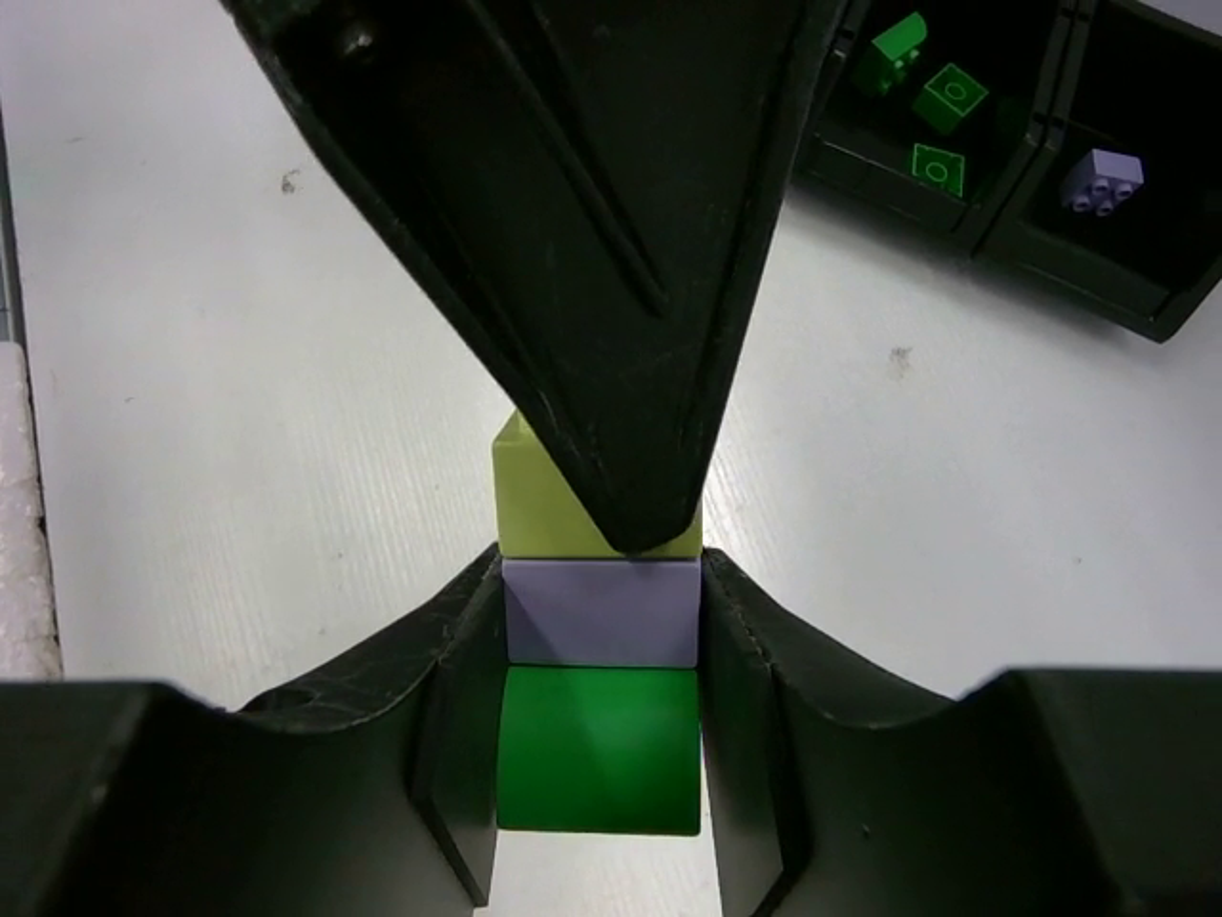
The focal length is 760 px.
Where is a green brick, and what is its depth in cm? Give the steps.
Location: (600, 744)
Edges: (598, 832), (600, 670)
Size in pixels = √((600 - 598)² + (832 - 670)²) = 162 px
Actual size ≈ 2.5 cm
Distance from the camera = focal length × actual size / size in pixels = 760 × 2.5 / 162 = 11.7 cm
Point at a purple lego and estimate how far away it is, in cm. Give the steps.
Location: (575, 612)
Edges: (506, 613), (697, 613)
Size in pixels = 697 - 506 = 191 px
Actual size ≈ 3.1 cm
Distance from the camera = focal length × actual size / size in pixels = 760 × 3.1 / 191 = 12.3 cm
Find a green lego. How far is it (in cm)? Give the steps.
Location: (951, 94)
Edges: (926, 120), (970, 77)
Size in pixels = √((970 - 926)² + (120 - 77)²) = 62 px
Actual size ≈ 4.0 cm
Distance from the camera = focal length × actual size / size in pixels = 760 × 4.0 / 62 = 49.0 cm
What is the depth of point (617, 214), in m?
0.090
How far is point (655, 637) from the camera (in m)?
0.123
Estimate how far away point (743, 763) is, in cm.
9.0
